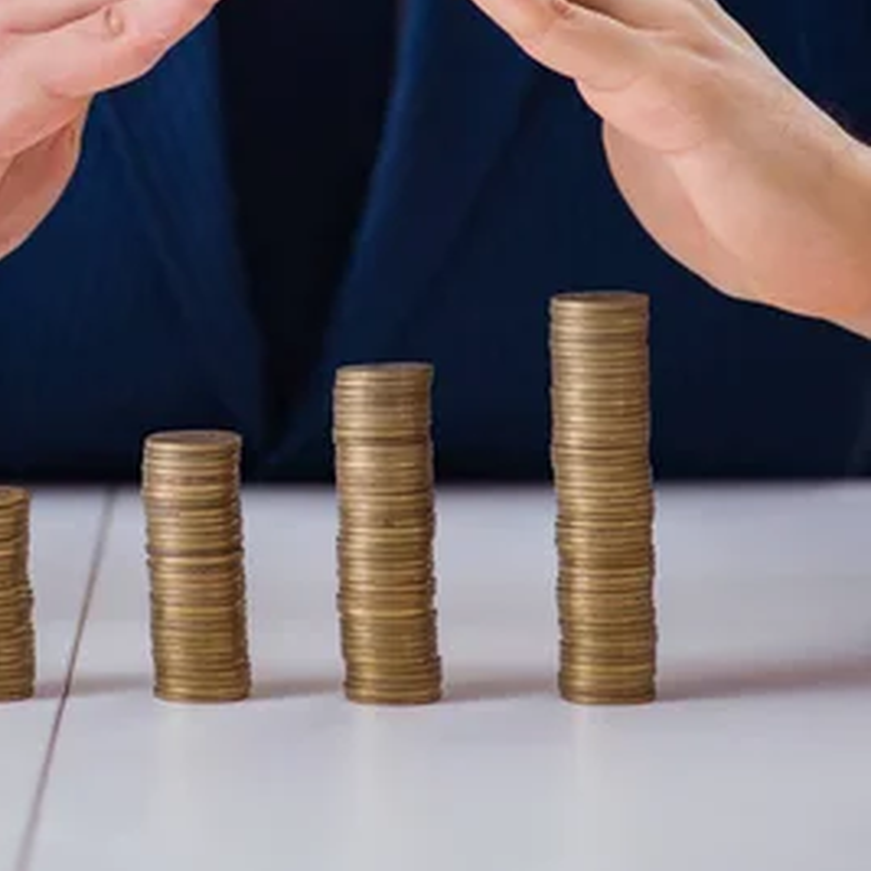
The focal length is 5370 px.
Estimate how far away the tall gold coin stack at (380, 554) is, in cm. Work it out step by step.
Opposite edges: (380, 365), (392, 706)
Physical span ≈ 8.7 cm
Apparent span = √((392 − 380)² + (706 − 365)²) = 341 px
Distance from the camera = focal length × physical span / apparent span = 5370 × 8.7 / 341 = 137.0 cm
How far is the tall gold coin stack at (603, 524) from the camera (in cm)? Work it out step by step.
Opposite edges: (598, 294), (609, 703)
Physical span ≈ 10.4 cm
Apparent span = √((609 − 598)² + (703 − 294)²) = 409 px
Distance from the camera = focal length × physical span / apparent span = 5370 × 10.4 / 409 = 136.5 cm
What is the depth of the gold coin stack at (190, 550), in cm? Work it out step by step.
Opposite edges: (190, 431), (202, 704)
Physical span ≈ 7.0 cm
Apparent span = √((202 − 190)² + (704 − 431)²) = 273 px
Distance from the camera = focal length × physical span / apparent span = 5370 × 7.0 / 273 = 137.7 cm
